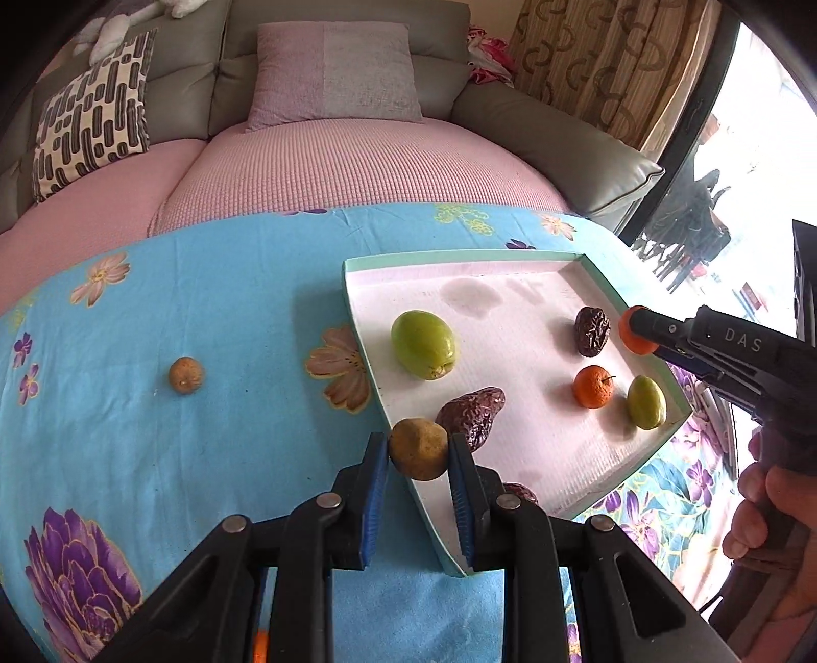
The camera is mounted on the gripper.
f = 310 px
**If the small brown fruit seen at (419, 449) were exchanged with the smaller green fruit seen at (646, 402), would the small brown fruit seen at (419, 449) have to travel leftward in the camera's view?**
No

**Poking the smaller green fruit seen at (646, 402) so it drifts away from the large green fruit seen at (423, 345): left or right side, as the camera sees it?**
Left

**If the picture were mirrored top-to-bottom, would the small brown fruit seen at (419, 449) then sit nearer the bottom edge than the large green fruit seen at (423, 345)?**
No

